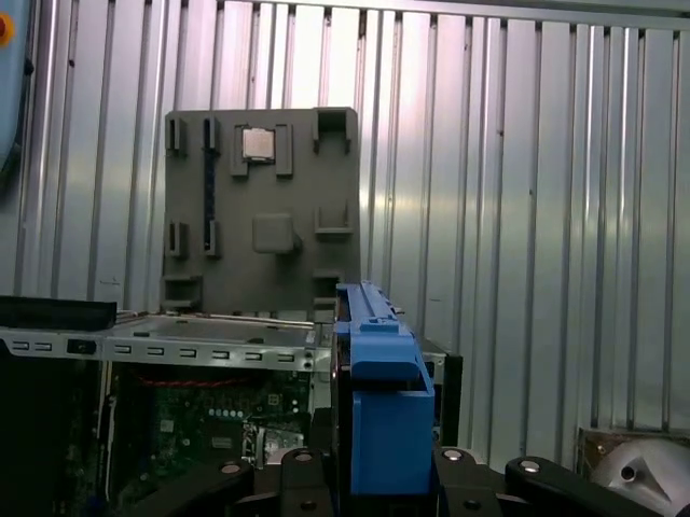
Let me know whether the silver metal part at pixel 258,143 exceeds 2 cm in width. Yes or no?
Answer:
yes
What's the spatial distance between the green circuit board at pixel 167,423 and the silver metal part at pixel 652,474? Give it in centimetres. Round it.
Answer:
49
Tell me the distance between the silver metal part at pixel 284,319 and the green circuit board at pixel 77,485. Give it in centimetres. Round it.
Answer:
27
